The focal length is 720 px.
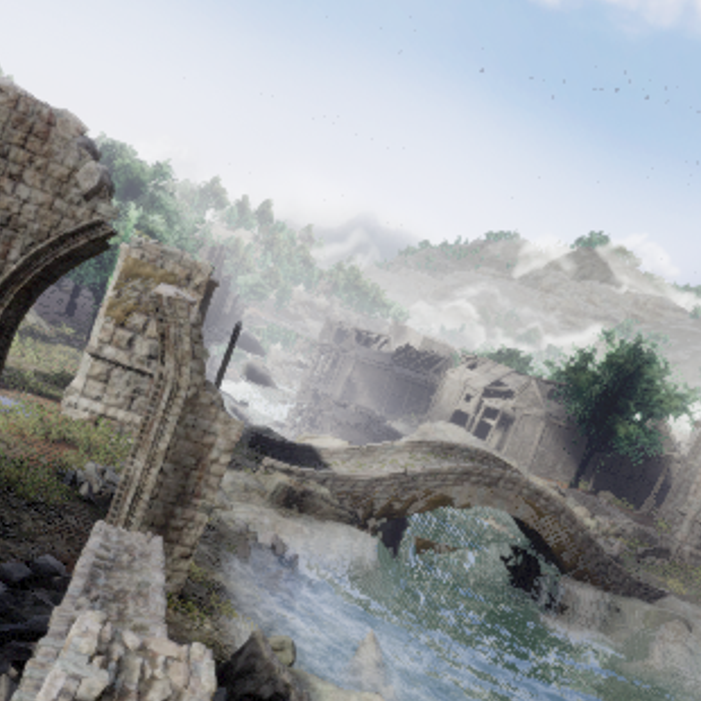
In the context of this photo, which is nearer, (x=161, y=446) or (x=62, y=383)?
(x=161, y=446)

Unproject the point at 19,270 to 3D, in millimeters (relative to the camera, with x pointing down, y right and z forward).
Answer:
(-1231, -5423, 12392)

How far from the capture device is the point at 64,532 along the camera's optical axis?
47.0 feet

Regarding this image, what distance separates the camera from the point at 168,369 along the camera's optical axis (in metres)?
13.5

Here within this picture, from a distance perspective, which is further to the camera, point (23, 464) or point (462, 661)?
point (462, 661)

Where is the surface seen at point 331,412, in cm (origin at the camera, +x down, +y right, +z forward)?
(720, -194, 7855)

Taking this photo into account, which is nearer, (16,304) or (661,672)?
(16,304)

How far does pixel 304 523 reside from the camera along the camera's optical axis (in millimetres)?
24503

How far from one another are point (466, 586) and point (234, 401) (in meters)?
29.4

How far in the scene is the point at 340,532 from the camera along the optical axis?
2499 cm

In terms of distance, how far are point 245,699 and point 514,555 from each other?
25578mm

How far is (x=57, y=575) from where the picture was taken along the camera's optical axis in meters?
11.2

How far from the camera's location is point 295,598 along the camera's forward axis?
19.3 meters

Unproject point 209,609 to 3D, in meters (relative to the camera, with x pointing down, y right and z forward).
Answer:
(5.42, -2.90, 14.63)

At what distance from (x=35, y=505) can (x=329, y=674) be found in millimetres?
7335

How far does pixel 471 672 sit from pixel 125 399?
1384 cm

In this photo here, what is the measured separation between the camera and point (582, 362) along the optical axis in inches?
2297

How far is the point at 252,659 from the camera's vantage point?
38.4 ft

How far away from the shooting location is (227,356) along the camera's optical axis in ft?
105

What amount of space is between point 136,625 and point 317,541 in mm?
17804

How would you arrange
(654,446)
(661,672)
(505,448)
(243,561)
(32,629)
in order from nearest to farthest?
(32,629), (243,561), (661,672), (654,446), (505,448)

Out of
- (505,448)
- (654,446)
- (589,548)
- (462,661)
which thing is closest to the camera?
(462,661)

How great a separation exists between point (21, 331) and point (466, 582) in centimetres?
2315
